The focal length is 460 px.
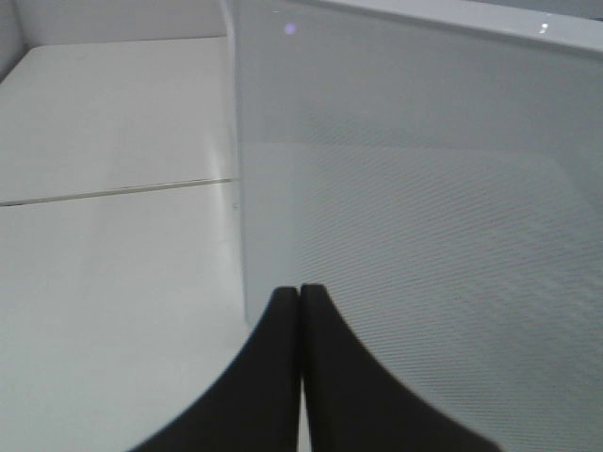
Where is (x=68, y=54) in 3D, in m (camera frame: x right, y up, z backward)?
(-0.463, 0.303, -0.939)

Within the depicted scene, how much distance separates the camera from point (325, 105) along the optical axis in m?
0.219

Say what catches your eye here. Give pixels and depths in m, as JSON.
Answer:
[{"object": "door", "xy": [424, 236], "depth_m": 0.210}]

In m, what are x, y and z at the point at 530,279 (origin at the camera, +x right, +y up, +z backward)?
(0.090, -0.029, -0.182)

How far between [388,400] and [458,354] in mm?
171

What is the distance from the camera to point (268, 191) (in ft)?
0.914

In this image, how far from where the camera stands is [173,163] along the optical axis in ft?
1.893

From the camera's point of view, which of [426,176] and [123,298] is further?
[123,298]

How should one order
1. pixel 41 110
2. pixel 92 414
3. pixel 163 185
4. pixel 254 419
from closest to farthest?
pixel 254 419, pixel 92 414, pixel 163 185, pixel 41 110

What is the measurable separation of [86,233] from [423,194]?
0.390m

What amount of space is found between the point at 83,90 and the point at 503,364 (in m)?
0.767

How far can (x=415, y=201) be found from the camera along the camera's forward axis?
0.206 m

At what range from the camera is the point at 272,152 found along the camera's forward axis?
0.855 feet

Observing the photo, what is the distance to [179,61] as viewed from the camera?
90.4 cm

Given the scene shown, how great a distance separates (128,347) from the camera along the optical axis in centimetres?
35.8

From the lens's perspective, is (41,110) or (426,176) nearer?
(426,176)

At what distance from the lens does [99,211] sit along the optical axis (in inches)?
20.09

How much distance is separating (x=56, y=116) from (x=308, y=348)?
0.717 m
